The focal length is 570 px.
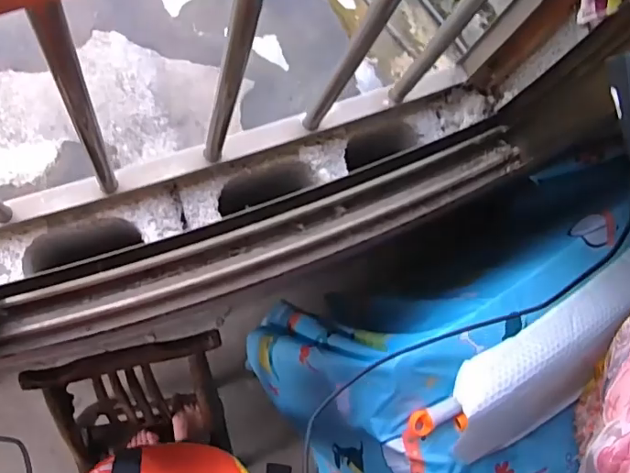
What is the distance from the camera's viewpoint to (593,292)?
0.707 metres

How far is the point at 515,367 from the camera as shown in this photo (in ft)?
2.082

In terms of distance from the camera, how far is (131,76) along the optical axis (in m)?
1.831

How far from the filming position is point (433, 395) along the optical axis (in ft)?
2.384

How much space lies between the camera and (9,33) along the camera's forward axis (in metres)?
1.717

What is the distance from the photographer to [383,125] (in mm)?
681

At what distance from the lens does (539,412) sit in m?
0.717
